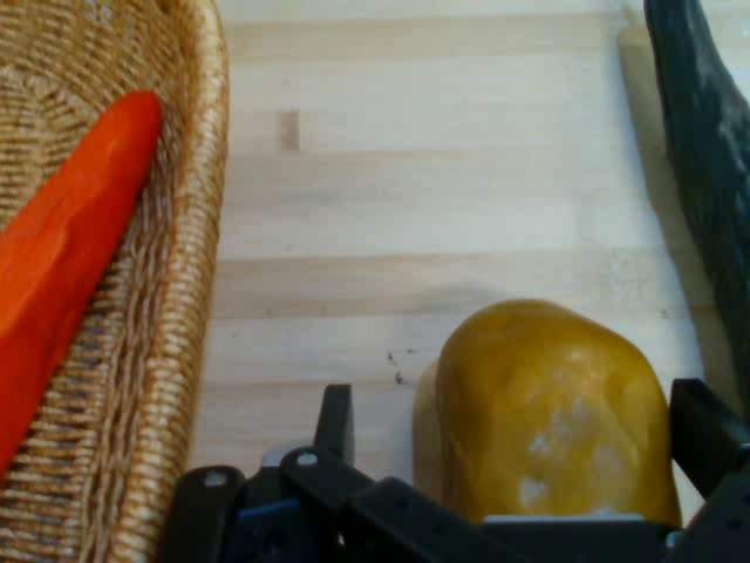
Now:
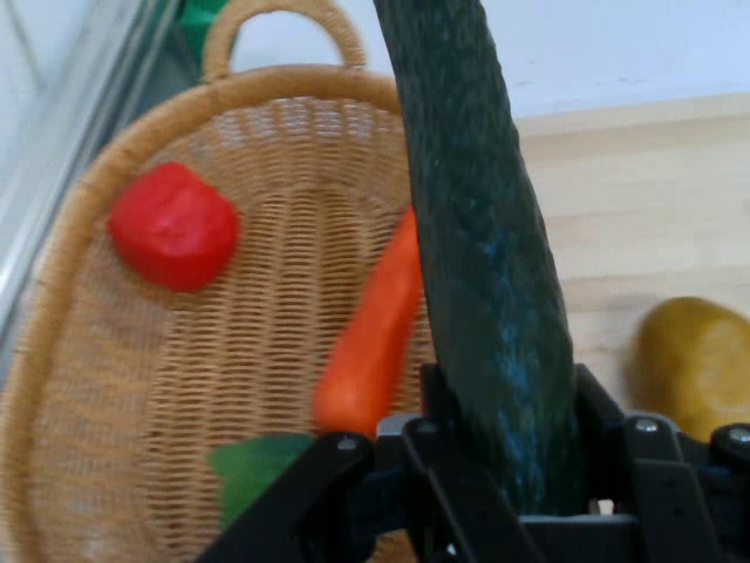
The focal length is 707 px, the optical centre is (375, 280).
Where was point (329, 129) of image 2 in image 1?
out of view
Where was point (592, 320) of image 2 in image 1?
[388, 329]
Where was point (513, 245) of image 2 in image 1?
out of view
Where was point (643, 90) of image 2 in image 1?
out of view
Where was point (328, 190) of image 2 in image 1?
out of view
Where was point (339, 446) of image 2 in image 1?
on the gripper
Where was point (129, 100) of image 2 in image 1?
out of view
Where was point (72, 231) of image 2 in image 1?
out of view
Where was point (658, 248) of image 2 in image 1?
[505, 217]
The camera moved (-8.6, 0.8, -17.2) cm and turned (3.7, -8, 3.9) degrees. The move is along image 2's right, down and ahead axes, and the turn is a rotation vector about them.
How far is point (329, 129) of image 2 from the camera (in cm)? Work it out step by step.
In image 1: out of view, so can't triangulate
Estimated depth ≈ 48.9 cm
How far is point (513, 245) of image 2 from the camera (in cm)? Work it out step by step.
In image 1: out of view, so can't triangulate
Estimated depth ≈ 15.4 cm
